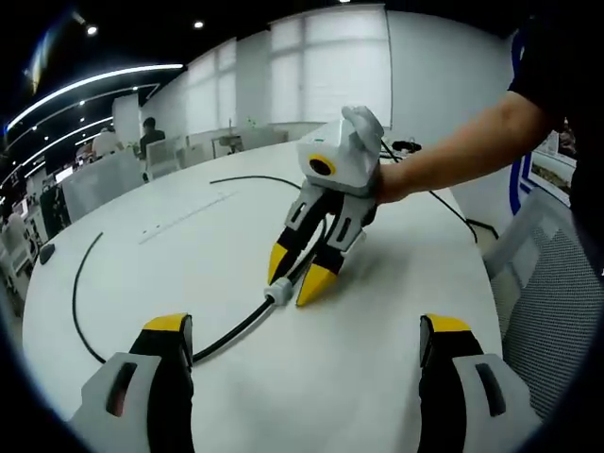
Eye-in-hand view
Question: What is the depth value of the point at 421,260?
Answer: 25.8 centimetres

Question: Find the real distance, not the image one, between the gland at 280,295 and the point at 204,186.
Answer: 54.3 centimetres

Question: From the camera's viewpoint, is the gland at 280,295 closer in than the point at 178,83? Return a boolean.
Answer: true

Question: How much further from the lens than the point at 360,115 is the point at 361,248?
Answer: 13.6 centimetres

Question: How far off is the point at 290,371 from the point at 296,293?
Answer: 9.3 centimetres

Question: Depth check: is the point at 290,371 in front of the point at 296,293 from the camera's point of view? Return a boolean.
Answer: true

